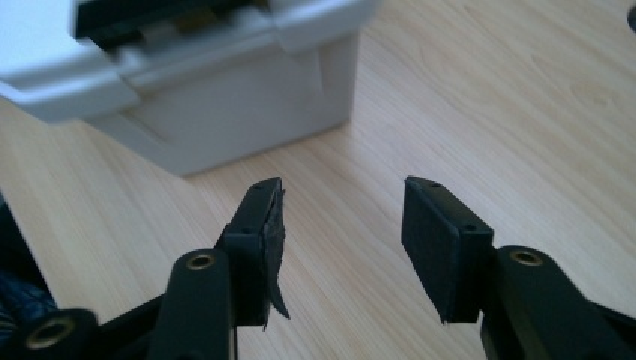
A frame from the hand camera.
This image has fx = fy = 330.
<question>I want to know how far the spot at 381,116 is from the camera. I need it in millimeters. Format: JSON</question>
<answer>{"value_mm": 265}</answer>
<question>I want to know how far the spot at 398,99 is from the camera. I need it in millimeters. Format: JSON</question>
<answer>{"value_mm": 269}</answer>
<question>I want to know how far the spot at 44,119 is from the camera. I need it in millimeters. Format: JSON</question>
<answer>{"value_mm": 147}</answer>
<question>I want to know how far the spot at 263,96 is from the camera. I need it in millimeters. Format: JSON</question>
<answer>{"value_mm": 191}</answer>
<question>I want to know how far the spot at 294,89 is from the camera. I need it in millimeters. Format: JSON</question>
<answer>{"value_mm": 193}</answer>
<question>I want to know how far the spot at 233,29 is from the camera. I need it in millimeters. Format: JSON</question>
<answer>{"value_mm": 142}</answer>
